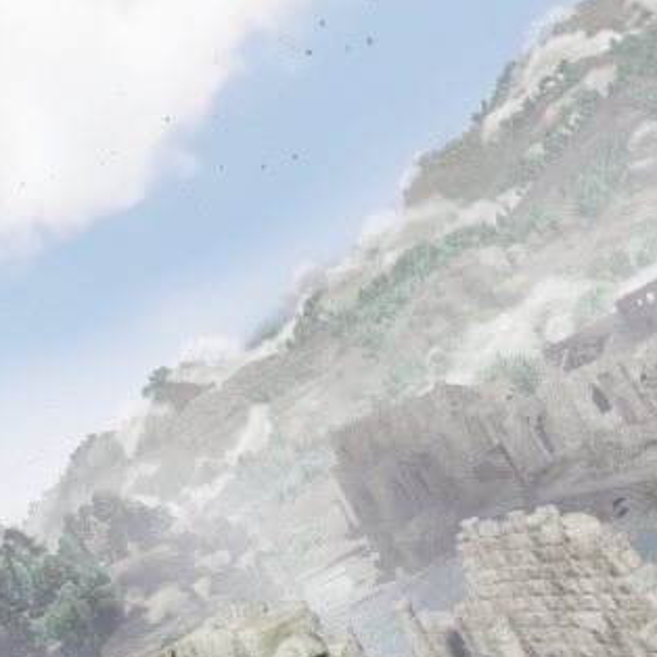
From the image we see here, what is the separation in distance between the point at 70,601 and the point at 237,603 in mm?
61566

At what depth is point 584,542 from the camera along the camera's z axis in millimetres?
15879

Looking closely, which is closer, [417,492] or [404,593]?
[404,593]

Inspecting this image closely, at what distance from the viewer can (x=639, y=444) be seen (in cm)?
5085

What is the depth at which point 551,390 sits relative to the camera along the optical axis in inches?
2742

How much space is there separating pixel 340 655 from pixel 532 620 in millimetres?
13392

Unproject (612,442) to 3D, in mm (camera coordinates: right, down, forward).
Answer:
(19569, 8734, 52597)

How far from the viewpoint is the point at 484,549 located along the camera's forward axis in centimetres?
1859

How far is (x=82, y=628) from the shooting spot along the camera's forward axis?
58.7 m

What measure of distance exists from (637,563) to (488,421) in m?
68.5

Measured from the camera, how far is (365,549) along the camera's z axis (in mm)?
70558

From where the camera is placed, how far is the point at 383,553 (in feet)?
249

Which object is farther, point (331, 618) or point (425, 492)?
point (425, 492)

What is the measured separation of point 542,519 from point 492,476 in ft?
180

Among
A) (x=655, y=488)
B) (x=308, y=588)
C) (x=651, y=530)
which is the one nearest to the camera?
(x=651, y=530)

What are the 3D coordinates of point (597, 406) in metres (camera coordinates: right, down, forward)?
(24.76, 8.27, 70.45)

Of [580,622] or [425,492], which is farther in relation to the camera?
[425,492]

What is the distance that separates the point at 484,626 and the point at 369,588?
42375mm

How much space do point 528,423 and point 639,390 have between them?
35.8 ft

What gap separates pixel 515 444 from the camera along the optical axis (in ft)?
220

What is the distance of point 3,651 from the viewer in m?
67.5

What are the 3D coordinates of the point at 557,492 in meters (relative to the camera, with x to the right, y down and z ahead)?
(15.96, 12.41, 51.97)

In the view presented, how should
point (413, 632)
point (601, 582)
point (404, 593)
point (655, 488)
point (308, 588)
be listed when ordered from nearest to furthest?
point (601, 582) < point (413, 632) < point (655, 488) < point (404, 593) < point (308, 588)
